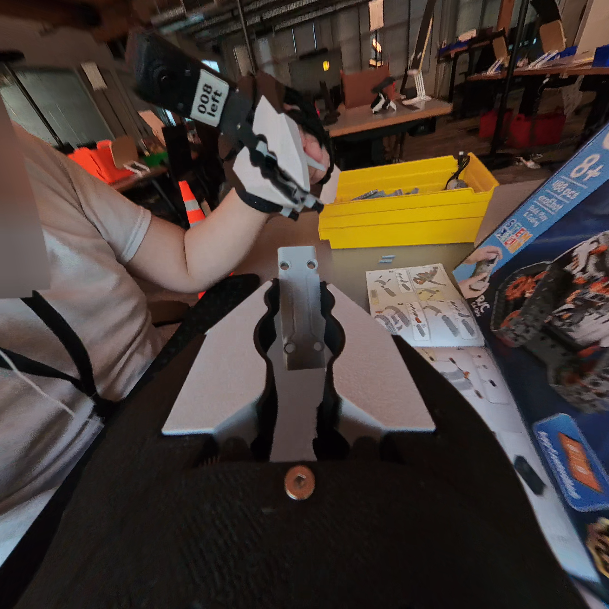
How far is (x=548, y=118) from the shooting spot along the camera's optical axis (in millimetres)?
2662

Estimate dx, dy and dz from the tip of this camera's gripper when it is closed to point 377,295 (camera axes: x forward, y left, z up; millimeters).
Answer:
(240, -114, 1)

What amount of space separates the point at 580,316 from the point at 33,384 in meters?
0.480

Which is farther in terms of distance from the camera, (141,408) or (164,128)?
(164,128)

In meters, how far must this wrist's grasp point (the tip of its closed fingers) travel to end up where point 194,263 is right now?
0.340

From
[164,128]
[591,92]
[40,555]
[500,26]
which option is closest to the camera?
[40,555]

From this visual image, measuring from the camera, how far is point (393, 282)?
0.414 meters

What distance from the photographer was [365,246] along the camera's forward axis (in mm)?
524

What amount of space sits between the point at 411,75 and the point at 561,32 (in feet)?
5.830

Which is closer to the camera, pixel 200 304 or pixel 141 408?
pixel 141 408

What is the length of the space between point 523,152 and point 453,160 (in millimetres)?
3227

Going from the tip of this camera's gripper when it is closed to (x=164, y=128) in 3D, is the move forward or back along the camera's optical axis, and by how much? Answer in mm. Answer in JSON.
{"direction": "forward", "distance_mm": 1884}

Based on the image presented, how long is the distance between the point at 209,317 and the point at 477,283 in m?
0.378

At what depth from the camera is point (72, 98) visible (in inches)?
179.15

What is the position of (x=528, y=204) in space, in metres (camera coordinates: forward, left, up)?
(0.282, -0.248, 0.111)

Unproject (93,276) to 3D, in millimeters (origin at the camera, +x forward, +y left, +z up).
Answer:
(315, 260, 34)

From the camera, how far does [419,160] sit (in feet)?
1.850

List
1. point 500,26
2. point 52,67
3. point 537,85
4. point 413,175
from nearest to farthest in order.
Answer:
point 413,175 → point 537,85 → point 52,67 → point 500,26

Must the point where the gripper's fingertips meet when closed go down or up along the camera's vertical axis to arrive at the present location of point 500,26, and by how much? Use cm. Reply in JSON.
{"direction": "up", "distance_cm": 513.6}

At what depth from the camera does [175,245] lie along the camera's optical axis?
0.425 metres

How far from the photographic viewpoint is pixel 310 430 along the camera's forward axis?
26.3 centimetres

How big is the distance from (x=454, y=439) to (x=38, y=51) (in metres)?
7.259

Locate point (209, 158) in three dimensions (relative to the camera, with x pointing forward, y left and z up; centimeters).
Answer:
(308.9, 114.8, 176.6)

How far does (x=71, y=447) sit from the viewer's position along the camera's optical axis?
0.285 meters

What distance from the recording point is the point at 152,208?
94.83 inches
